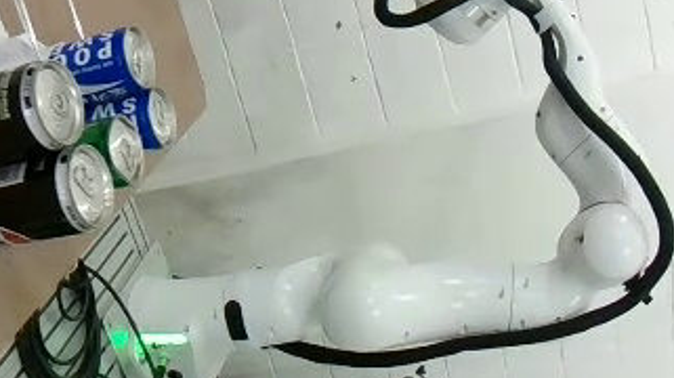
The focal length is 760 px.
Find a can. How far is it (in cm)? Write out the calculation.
Position in the image: (57, 194)
Edges: (4, 166), (23, 241)
Size in the image = √((23 - 4)² + (241 - 166)²) = 77 px
Physical size ≈ 4.9 cm
Distance = focal length × physical size / size in the image = 760 × 4.9 / 77 = 48.4 cm
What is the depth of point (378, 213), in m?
2.14
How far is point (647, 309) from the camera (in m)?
2.10
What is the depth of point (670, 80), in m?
1.81
